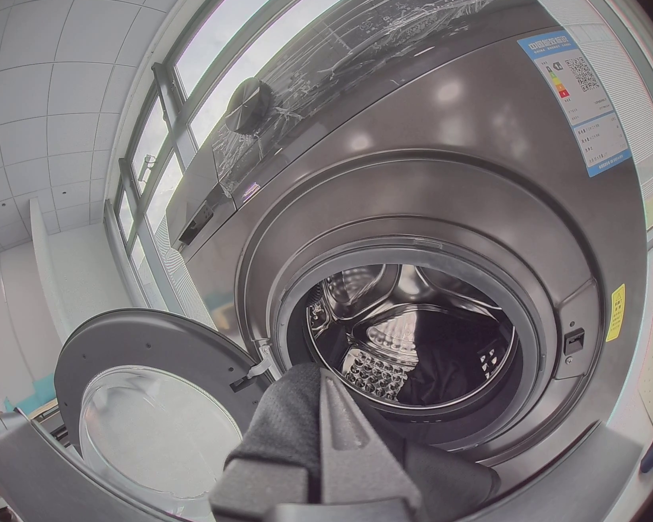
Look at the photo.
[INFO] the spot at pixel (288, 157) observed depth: 0.176 m.
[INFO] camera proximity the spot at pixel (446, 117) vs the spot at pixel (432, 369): The spot at pixel (446, 117).
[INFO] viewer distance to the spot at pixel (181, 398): 0.215 m.
